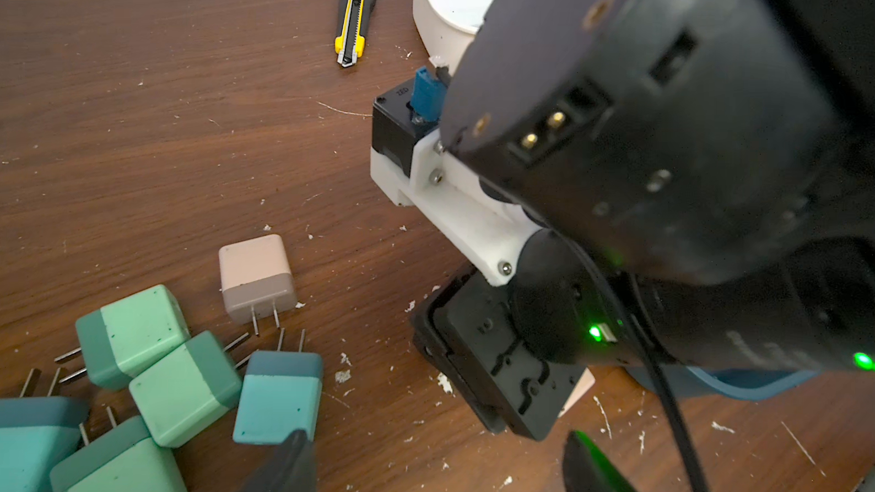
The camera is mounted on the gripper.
By how much, and which way, is the teal-blue plug seen at x=284, y=376 off to the side of the gripper? I need it in mm. -> Estimate: 86 millimeters to the left.
How far does the hand have to reach forward to get level with the teal-blue plug seen at x=284, y=376? I need it in mm. -> About 92 millimeters along the axis.
